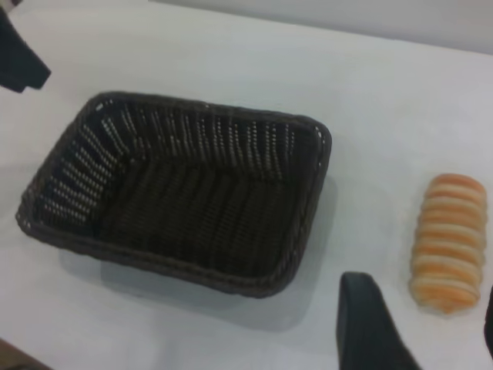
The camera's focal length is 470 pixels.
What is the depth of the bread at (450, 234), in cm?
46.7
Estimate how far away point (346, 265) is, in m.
0.487
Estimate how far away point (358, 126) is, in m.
0.587
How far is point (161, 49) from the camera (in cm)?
74.2
